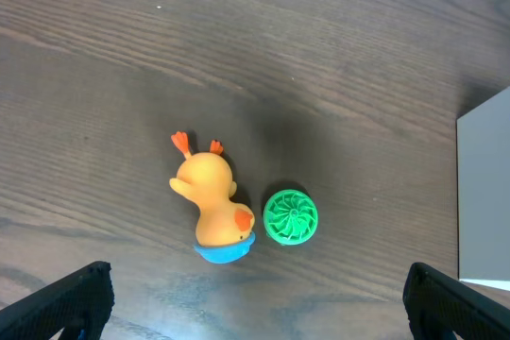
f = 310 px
Report the vector from the camera to the green ball as three numbers in cm, with axes x right, y down, z forward.
Answer: [3.4, 4.2, 28.1]
Using a camera-centered coordinate system with x right, y down, z forward, where is the orange rubber duck, in cm?
Answer: [-4.5, 1.1, 26.8]
